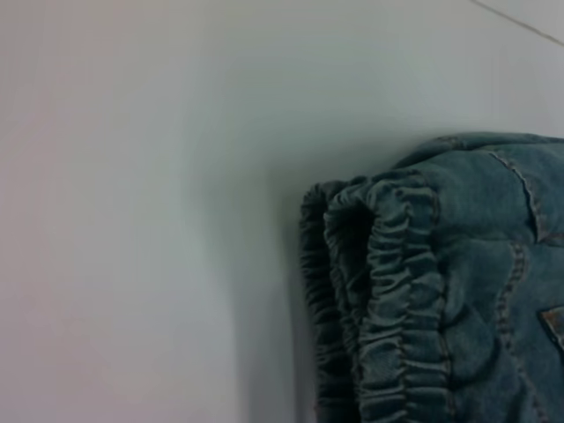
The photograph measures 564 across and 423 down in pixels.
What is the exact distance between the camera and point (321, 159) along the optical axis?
0.897 ft

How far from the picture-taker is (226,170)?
24.3 cm

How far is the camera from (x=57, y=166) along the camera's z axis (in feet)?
0.677

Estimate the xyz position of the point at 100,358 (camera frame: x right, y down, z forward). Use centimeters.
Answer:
(-6.2, 5.0, 19.0)

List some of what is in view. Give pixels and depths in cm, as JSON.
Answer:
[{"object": "gathered waistband", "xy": [397, 292], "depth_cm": 20.4}]

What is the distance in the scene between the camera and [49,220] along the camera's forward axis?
0.198 metres

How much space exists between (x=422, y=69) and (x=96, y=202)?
22.7 centimetres

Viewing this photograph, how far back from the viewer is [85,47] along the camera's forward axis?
23.0 centimetres

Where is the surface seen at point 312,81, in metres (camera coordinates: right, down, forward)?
(0.020, -0.072, 0.290)

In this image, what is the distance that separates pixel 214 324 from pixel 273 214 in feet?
0.195

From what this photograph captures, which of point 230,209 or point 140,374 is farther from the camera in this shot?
point 230,209

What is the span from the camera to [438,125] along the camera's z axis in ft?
1.083

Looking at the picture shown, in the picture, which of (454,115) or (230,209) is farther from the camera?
(454,115)

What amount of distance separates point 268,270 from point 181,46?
0.114m

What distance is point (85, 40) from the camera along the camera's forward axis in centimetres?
23.1

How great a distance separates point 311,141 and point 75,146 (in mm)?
116

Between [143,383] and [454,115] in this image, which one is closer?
[143,383]

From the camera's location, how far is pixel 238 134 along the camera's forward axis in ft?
0.832
